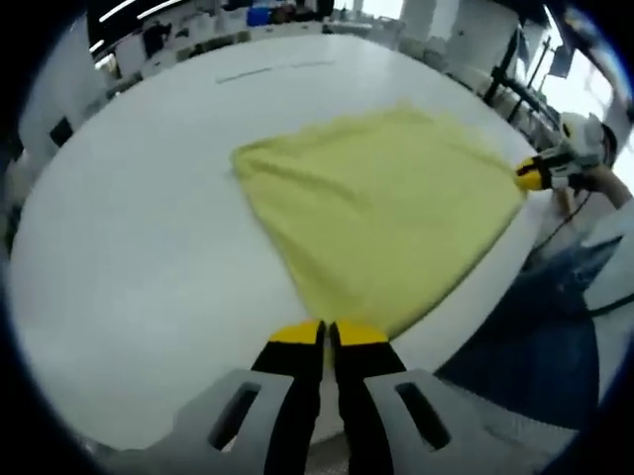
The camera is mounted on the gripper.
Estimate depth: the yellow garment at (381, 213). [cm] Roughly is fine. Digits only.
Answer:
18
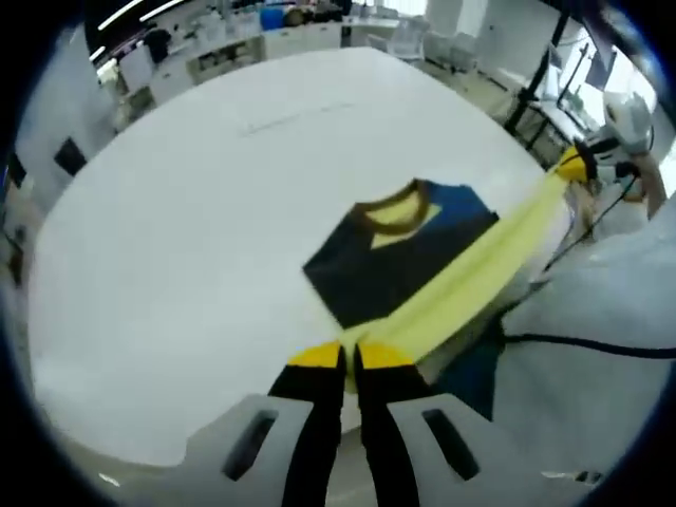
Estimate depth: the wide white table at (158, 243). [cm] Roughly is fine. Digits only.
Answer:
29
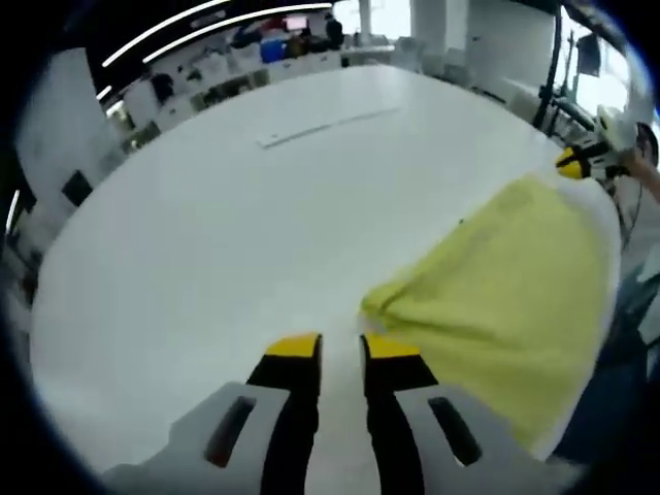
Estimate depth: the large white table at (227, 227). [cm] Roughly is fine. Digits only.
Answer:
24
